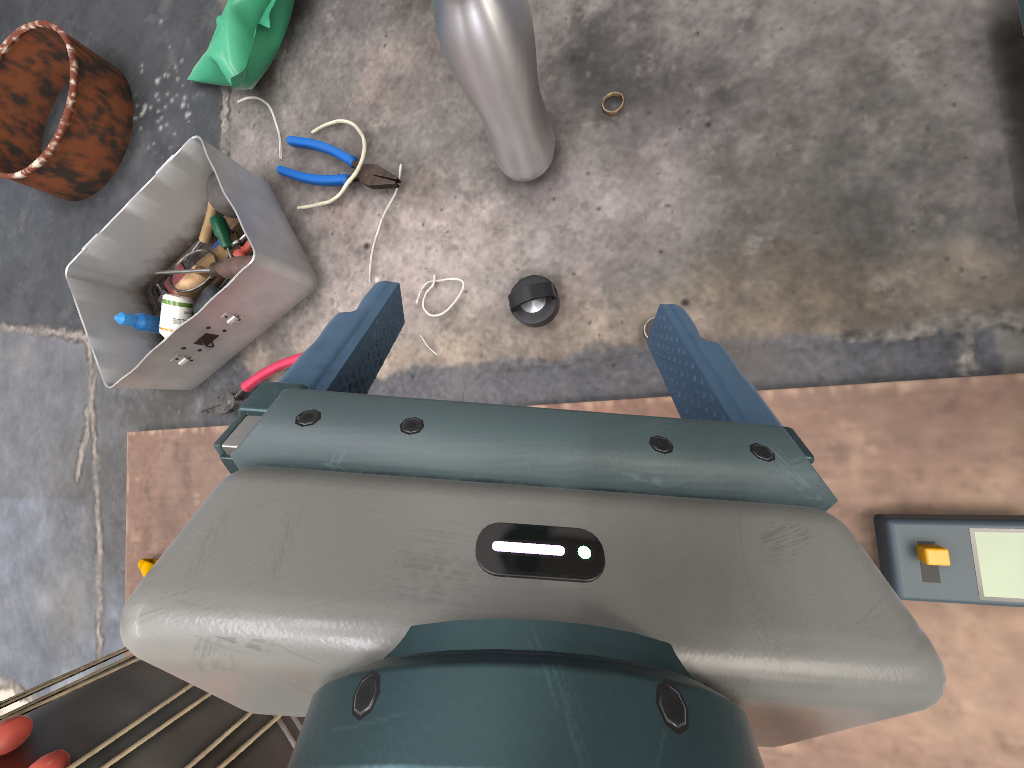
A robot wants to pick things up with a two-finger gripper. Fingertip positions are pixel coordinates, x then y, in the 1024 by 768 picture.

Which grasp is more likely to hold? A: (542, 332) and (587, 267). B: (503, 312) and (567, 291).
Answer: B

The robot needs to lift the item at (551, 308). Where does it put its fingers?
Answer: [[516, 328], [555, 279]]

